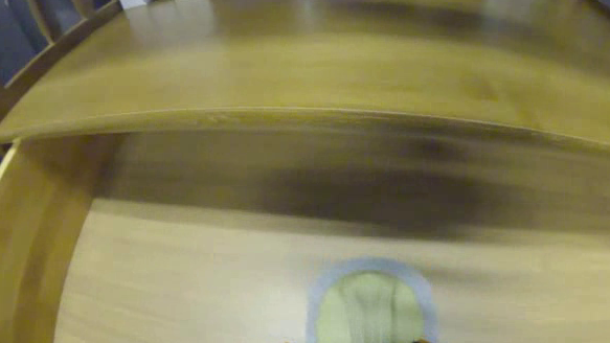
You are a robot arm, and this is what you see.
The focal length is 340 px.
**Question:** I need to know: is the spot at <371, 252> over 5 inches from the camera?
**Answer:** Yes

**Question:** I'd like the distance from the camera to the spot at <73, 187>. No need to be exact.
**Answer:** I'd estimate 10 inches.

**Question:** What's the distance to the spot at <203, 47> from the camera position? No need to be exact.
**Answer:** Somewhere near 7 inches.

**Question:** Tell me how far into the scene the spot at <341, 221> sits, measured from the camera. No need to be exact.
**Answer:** It's roughly 9 inches from the lens.

